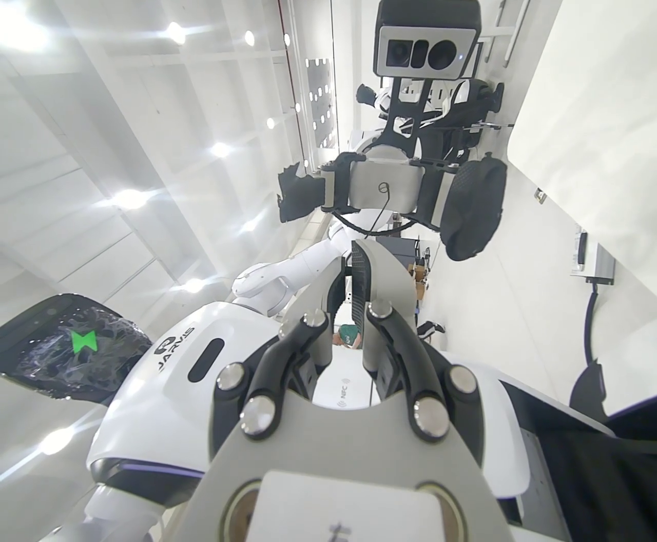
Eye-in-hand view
The distance of the surface at (425, 46) from the surface at (85, 224) is about 4.65 meters.
The surface at (85, 224) sits 3.09 meters from the camera.
The surface at (503, 359) lies at a distance from the surface at (137, 260) of about 4.97 meters.
In the comparison between the surface at (503, 359) and the surface at (542, 291), the closer to the camera is the surface at (542, 291).
The surface at (209, 390) sits 0.33 meters from the camera.
Measured from the camera, the surface at (425, 46) is 0.15 meters away.
